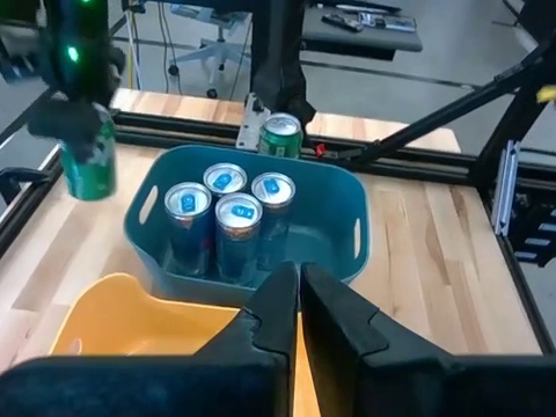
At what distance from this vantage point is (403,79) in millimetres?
2795

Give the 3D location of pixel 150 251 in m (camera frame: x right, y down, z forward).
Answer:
(-0.161, 0.054, 0.463)

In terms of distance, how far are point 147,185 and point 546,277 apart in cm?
181.9

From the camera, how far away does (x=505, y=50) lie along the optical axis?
10.971ft

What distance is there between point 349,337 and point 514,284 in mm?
595

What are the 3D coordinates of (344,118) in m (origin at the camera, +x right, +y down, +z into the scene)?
(0.140, -0.190, 0.801)

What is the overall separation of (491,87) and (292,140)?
0.308 meters

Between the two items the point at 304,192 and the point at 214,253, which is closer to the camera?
the point at 214,253

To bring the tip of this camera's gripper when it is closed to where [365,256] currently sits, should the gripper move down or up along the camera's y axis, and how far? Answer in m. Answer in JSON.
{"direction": "down", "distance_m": 0.032}

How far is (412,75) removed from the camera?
283.4cm

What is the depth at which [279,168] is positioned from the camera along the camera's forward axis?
51.8 cm

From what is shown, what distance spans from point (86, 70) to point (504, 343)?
0.586m

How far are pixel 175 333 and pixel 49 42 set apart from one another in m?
0.328

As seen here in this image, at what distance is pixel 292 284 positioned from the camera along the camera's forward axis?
8.8cm

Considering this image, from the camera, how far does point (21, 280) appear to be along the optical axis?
0.472 meters

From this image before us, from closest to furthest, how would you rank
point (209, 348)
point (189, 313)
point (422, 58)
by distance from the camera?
point (209, 348)
point (189, 313)
point (422, 58)

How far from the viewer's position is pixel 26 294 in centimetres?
46.0

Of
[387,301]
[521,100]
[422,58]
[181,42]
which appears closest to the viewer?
[387,301]

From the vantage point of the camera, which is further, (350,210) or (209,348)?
(350,210)

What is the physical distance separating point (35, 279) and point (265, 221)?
12.35 inches

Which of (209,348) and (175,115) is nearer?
(209,348)

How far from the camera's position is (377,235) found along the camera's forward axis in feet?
1.929

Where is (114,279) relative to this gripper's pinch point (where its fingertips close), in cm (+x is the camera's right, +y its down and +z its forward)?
(-16.7, 5.0, 25.1)

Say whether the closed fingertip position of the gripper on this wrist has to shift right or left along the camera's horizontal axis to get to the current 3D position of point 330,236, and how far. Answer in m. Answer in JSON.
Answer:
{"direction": "right", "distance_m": 0.071}

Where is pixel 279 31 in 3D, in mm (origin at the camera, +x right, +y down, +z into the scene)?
(2, -247, 526)

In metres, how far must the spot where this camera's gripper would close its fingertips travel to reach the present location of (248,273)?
0.375

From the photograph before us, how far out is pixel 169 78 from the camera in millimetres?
2413
